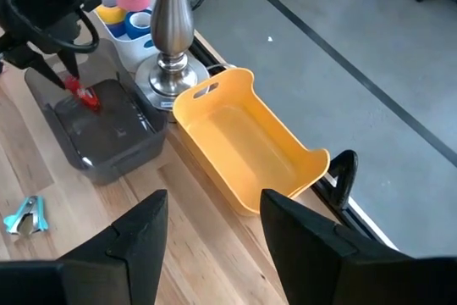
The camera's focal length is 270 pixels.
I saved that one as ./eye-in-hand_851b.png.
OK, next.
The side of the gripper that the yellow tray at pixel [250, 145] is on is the right.
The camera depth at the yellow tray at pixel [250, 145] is 0.45 m.
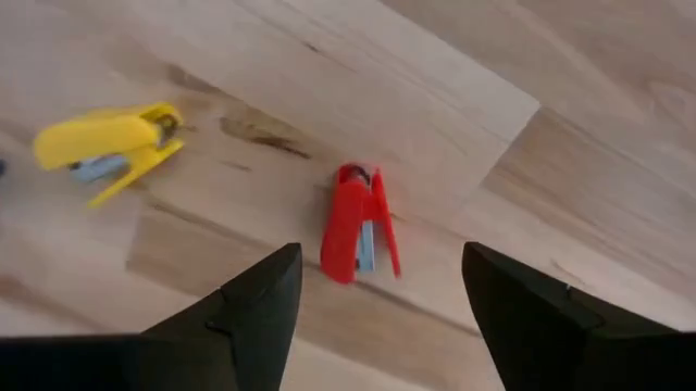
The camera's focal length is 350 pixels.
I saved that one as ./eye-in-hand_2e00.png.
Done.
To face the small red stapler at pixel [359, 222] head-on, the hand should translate 0.01 m to the left and 0.01 m up.
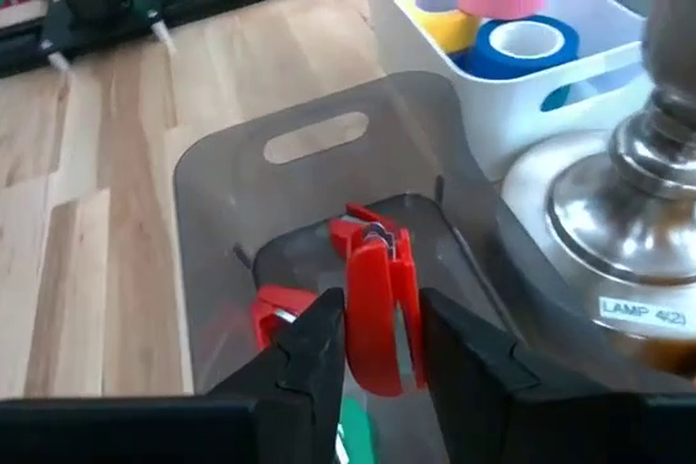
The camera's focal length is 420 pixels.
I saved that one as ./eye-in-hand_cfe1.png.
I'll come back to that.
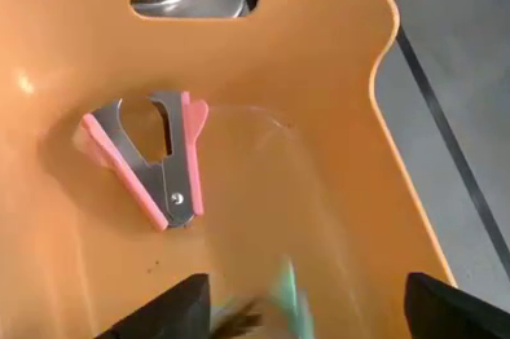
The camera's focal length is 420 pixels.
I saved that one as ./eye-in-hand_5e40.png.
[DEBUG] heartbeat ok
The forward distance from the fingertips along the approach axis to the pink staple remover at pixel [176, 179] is 0.07 m.
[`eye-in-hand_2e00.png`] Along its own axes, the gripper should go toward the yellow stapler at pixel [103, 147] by 0.09 m to the left and 0.03 m up.
